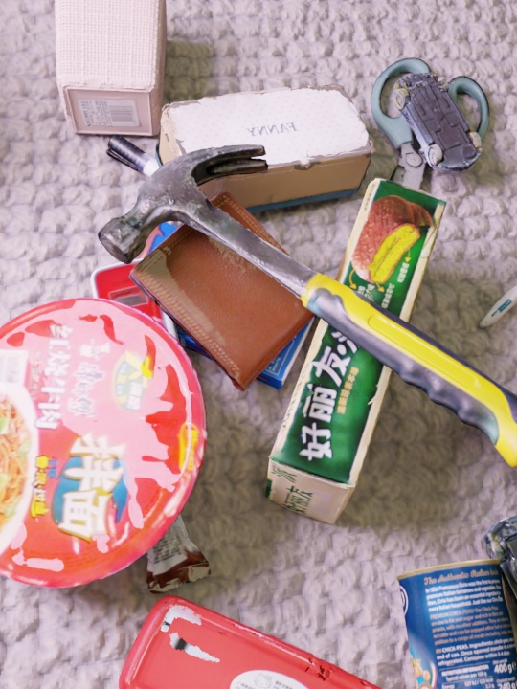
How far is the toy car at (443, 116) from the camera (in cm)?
78.0
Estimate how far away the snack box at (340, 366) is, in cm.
66.1
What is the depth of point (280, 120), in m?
0.702
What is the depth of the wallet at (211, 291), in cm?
66.6
